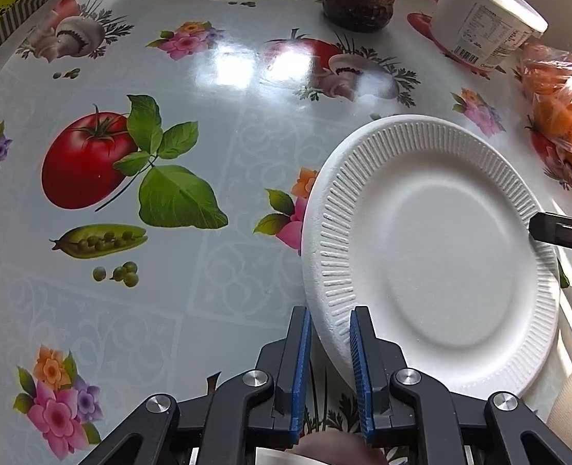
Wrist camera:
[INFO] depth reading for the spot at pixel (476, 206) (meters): 0.167
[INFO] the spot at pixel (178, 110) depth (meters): 0.177
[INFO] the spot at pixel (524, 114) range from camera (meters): 0.240
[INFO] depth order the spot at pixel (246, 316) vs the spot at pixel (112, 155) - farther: spot at pixel (112, 155)
